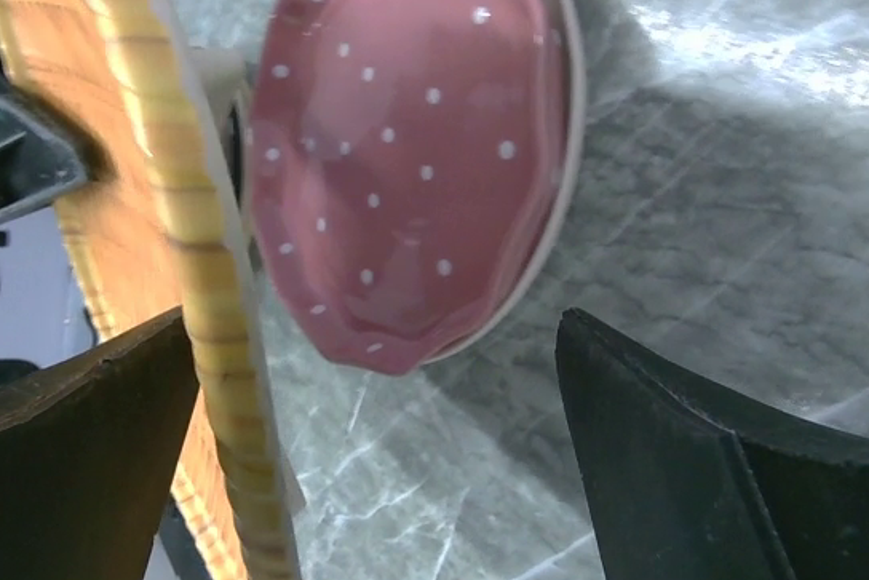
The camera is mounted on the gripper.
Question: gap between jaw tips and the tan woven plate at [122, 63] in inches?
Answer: 3.3 inches

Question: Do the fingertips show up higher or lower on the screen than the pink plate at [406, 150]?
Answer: lower

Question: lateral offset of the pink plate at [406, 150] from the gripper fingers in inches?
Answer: right by 0.3 inches

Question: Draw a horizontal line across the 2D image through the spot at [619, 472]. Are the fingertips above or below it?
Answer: above

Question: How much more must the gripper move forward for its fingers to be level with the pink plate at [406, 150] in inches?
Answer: 4.4 inches

